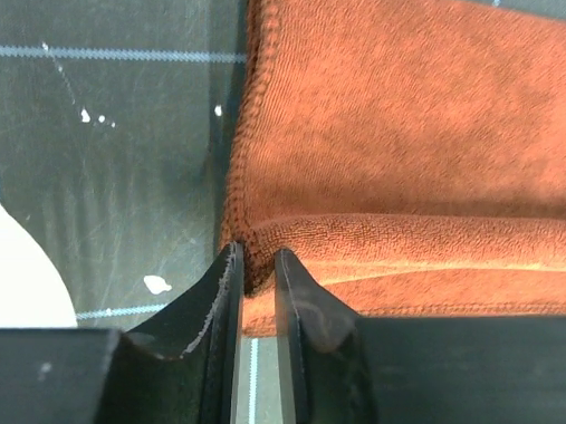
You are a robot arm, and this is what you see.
Query: depth from camera for the towel near (411, 136)
A) 195 millimeters
B) 319 millimeters
C) 522 millimeters
D) 856 millimeters
Result: A)
Query: Give the depth of the spot at pixel (294, 326) relative to the camera.
A) 81 millimeters
B) 141 millimeters
Result: A)
Query: When you look at this picture and think about how far things are from the camera, which would you say is nearer, the spot at pixel (172, 132) or the spot at pixel (497, 90)?
A) the spot at pixel (172, 132)
B) the spot at pixel (497, 90)
Result: A)
Query: Can you estimate how far the towel near (411, 136) is from the spot at pixel (543, 334)?
A) 169 millimeters
B) 367 millimeters
C) 795 millimeters
D) 78 millimeters
Result: A)
Query: the depth at the spot at pixel (443, 171)?
A) 204 millimeters
B) 365 millimeters
Result: A)
Query: How far is the spot at pixel (238, 128) from the spot at pixel (443, 171)?
A) 58 millimeters
B) 98 millimeters
Result: B)
Query: How far off is the spot at pixel (416, 38) from whoever took this picture?
A) 181 millimeters
B) 341 millimeters
Result: A)
Query: The spot at pixel (543, 334) and the spot at pixel (238, 128): which one is nearer to the camera?
A) the spot at pixel (238, 128)
B) the spot at pixel (543, 334)
Result: B)
